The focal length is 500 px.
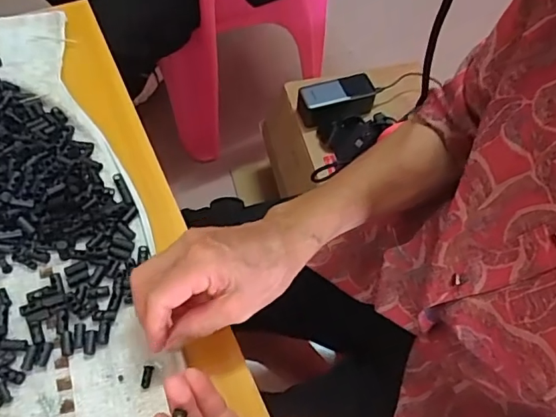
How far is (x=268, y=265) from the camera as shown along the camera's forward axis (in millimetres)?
357

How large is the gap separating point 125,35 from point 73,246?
44.4 centimetres

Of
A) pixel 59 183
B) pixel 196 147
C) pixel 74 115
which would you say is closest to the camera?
pixel 59 183

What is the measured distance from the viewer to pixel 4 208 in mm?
434

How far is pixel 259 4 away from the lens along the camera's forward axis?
90.2cm

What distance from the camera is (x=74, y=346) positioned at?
0.397m

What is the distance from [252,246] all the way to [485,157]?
17.9cm

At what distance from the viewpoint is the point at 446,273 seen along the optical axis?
0.391 meters

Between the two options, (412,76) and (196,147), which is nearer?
(412,76)

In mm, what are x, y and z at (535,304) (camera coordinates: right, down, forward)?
(171, 64, 333)

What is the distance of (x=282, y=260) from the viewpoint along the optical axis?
36.2cm

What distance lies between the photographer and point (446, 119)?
441mm

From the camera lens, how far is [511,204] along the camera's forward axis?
0.342 m

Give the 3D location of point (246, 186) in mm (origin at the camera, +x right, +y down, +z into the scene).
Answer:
(-71, -48, 1112)

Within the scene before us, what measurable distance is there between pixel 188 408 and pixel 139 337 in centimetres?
9.7

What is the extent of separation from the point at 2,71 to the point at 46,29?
73mm

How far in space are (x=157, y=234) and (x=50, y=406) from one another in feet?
0.740

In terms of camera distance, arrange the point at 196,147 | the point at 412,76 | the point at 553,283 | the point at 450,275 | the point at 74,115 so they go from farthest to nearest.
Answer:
1. the point at 196,147
2. the point at 412,76
3. the point at 74,115
4. the point at 450,275
5. the point at 553,283

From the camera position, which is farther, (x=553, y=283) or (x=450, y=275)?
(x=450, y=275)

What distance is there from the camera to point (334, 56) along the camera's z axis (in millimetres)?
1894

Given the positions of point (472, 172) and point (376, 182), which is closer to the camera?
point (472, 172)

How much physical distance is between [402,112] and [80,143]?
2.053 ft

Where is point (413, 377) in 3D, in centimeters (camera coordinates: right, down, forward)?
(12.2, 15.2, 45.2)
